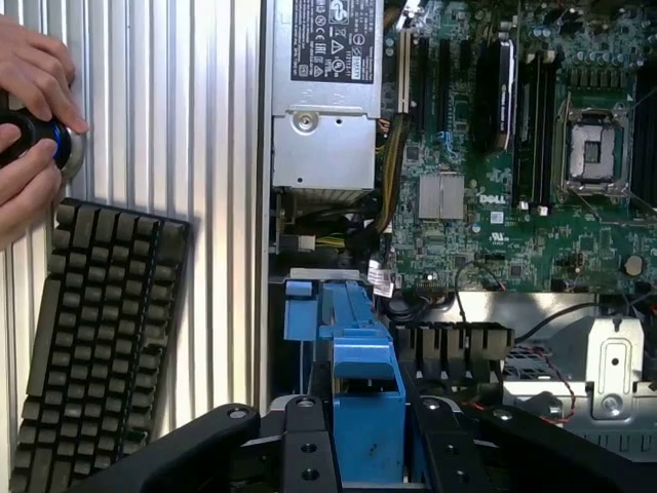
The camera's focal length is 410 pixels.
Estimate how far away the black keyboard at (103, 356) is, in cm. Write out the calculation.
Physical size ≈ 12.1 cm
Endpoints: (34, 344), (160, 366)
Size in pixels = sqrt((160 - 34)^2 + (366 - 344)^2) = 128 px
Depth = focal length * physical size / size in pixels = 410 * 12.1 / 128 = 38.8 cm
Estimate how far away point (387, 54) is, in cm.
38.6
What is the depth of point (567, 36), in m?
0.399
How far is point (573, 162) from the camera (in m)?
0.404
